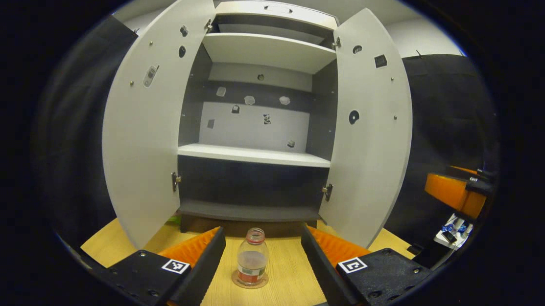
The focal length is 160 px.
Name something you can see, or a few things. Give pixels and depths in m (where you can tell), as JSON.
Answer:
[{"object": "upright bottle", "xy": [250, 264], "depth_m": 0.239}, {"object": "table", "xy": [290, 288]}, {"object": "cabinet", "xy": [256, 154]}]

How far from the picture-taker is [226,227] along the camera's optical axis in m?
0.494

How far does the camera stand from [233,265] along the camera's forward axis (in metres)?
0.318

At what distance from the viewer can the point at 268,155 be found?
1.547 feet

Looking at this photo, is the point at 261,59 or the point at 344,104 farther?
the point at 261,59

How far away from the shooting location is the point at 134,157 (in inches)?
7.49

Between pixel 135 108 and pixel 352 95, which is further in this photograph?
pixel 352 95

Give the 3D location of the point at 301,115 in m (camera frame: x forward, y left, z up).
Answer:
(0.710, -0.137, 0.203)

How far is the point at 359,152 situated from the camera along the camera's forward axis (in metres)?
0.338

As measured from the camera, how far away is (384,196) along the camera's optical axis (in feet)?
0.781

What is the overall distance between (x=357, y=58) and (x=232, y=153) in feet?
1.600

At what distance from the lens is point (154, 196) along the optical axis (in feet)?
0.840

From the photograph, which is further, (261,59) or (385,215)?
(261,59)

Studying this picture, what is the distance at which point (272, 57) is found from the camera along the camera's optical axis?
0.551m

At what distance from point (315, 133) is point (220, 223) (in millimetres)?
562

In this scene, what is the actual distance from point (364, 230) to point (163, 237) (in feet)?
1.893

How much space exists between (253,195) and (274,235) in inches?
7.53

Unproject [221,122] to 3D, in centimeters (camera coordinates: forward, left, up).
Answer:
(66.0, 22.8, 15.6)
